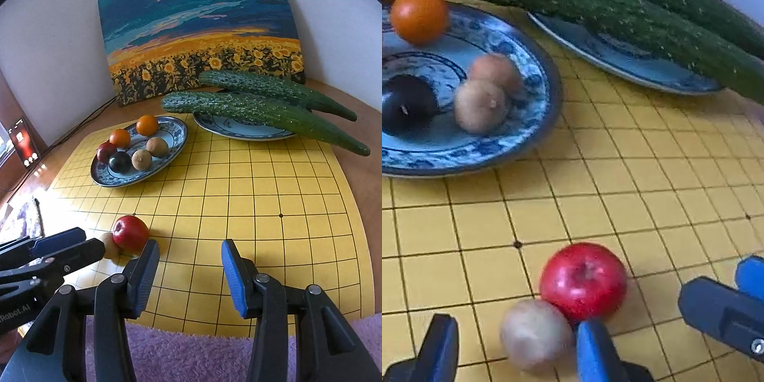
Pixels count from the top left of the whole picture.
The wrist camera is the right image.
Wider than 1 cm? I mean the brown kiwi @ x=536, y=335. Return a boolean. -> true
Could you estimate how far the blue-and-white plate @ x=416, y=155 is from the camera? Round it. -> ~18 cm
